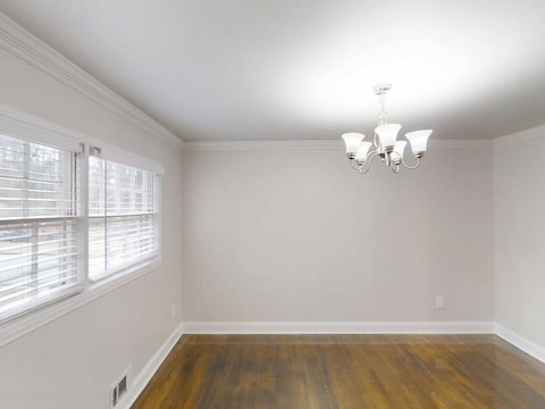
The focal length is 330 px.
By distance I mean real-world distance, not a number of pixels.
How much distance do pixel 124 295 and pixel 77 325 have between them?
600 millimetres

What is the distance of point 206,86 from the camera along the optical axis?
88.0 inches

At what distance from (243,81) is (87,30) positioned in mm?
889

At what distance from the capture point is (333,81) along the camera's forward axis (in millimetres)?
2120

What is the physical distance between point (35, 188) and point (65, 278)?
21.9 inches

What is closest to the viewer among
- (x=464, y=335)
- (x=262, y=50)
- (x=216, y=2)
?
(x=216, y=2)

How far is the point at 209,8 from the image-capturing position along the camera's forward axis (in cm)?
135

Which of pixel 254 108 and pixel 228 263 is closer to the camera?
pixel 254 108

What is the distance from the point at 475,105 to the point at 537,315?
2.41 m

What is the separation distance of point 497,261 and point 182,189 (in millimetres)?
3998

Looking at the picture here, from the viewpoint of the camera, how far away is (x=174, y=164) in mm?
3898

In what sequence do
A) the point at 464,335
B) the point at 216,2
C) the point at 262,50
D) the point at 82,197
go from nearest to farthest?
the point at 216,2, the point at 262,50, the point at 82,197, the point at 464,335

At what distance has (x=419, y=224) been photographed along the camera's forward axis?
13.6 ft

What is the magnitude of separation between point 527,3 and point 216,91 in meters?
1.72

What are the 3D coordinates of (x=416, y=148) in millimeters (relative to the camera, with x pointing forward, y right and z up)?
(2270, 980, 384)

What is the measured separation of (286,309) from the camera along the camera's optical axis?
13.7 ft

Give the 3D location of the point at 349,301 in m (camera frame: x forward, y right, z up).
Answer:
(4.16, 0.96, -1.21)

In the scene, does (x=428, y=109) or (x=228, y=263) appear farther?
(x=228, y=263)

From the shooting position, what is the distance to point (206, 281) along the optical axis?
13.7ft

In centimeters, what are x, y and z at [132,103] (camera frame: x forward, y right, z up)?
(262, -110, 79)

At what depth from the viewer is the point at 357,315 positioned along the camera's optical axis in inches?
163

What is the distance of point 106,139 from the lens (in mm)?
2342

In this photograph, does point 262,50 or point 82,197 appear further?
point 82,197
